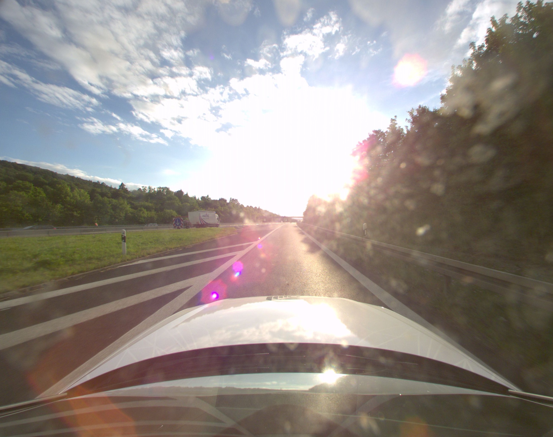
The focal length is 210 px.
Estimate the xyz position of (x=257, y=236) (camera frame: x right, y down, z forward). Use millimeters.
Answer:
(-2075, 1701, 18553)

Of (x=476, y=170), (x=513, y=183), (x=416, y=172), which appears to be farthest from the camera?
(x=416, y=172)

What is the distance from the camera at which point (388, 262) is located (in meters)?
6.94

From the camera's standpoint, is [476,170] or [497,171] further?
[476,170]

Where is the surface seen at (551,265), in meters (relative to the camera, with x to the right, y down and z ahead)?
(6.21, 1.10, 4.74)

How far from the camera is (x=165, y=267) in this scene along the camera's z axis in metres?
6.67

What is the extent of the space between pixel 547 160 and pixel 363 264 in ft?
20.3

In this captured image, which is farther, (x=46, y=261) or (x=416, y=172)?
(x=416, y=172)

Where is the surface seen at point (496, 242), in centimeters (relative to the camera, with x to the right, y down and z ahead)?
(650, 75, 623)

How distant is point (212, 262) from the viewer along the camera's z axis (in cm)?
726

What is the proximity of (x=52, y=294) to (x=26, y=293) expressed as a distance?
64 centimetres

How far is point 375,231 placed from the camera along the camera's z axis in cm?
1365

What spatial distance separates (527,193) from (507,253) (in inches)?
109

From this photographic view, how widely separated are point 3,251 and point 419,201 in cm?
1854

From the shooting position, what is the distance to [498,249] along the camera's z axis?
6010 mm

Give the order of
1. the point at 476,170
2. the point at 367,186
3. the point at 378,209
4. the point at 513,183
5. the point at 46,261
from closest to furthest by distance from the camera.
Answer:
the point at 46,261
the point at 513,183
the point at 476,170
the point at 367,186
the point at 378,209

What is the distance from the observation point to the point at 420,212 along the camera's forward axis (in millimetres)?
11326

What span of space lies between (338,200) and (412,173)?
17677mm

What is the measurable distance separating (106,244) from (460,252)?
49.9ft

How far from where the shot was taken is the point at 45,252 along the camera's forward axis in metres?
7.57

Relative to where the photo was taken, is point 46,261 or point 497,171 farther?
point 497,171

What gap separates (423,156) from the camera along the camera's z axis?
11197 millimetres

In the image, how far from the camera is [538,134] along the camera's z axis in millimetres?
6152
